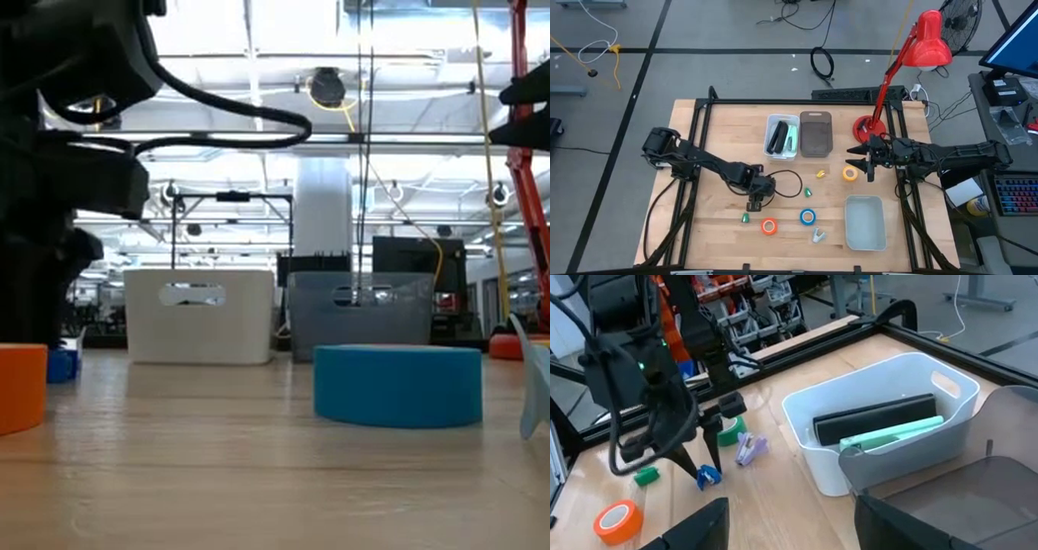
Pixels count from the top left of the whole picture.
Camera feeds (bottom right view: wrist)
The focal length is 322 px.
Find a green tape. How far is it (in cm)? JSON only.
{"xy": [733, 429], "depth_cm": 52.4}
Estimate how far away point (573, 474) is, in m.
0.63
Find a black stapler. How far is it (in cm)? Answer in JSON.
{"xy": [872, 418], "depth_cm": 39.8}
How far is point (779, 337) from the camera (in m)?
2.26
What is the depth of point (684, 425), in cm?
36.9
